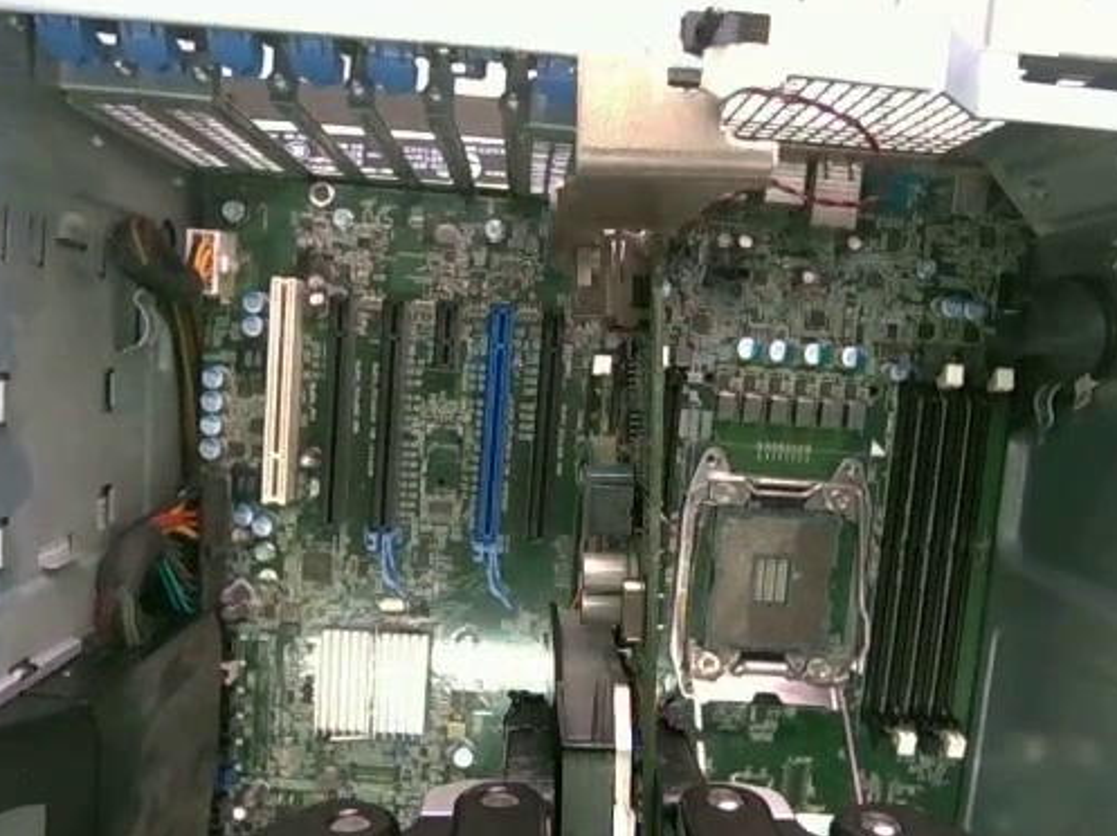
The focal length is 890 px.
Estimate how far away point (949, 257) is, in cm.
34.8
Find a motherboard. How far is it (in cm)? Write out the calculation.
Position in the image: (437, 401)
Opposite edges: (233, 506), (992, 499)
Size in the image = √((992 - 233)² + (506 - 499)²) = 759 px
Real size ≈ 30.4 cm
Depth = focal length · real size / size in the image = 890 · 30.4 / 759 = 35.6 cm
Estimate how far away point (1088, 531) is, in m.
0.303
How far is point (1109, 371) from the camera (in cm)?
29.9
